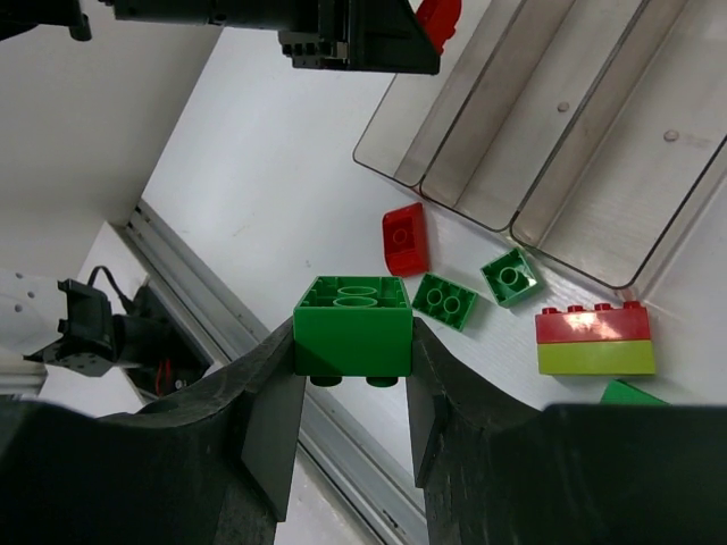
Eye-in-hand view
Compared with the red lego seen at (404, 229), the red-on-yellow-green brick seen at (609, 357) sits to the right in the photo.
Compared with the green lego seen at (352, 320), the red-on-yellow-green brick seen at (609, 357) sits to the right in the photo.
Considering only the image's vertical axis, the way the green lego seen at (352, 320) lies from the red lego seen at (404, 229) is down.
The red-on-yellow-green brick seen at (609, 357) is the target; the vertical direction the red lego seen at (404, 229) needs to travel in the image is down.
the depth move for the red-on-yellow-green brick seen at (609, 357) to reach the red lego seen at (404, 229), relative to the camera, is farther
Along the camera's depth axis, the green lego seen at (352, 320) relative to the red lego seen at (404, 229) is closer.
